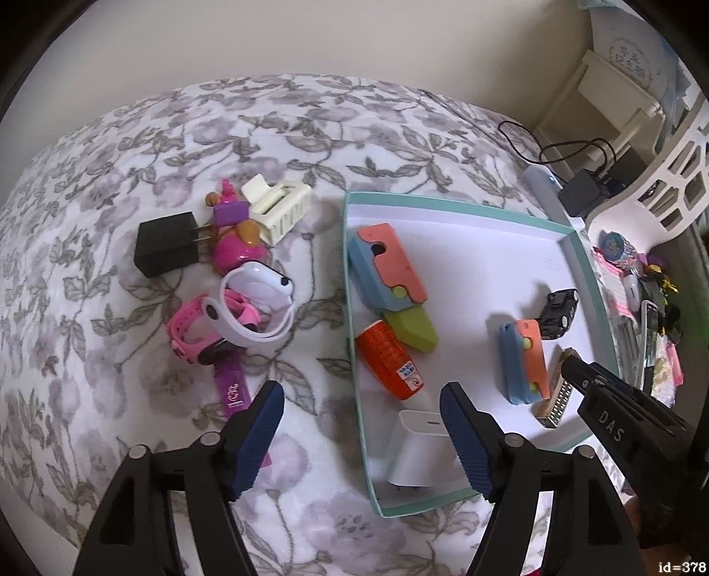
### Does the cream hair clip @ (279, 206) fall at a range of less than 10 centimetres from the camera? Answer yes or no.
no

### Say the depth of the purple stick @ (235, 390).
15.6 centimetres

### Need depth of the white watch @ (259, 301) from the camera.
17.9 centimetres

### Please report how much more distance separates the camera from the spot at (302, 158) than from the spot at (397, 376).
7.9 centimetres

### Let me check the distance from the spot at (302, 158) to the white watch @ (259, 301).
16.4 centimetres

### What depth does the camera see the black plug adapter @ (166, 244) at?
16.3 centimetres

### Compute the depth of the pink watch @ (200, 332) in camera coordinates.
17.2 centimetres

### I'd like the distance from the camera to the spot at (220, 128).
24.3 centimetres

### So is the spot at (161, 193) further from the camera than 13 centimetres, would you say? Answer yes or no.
yes

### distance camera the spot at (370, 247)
19.6 centimetres

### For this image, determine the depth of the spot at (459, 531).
15.0 centimetres

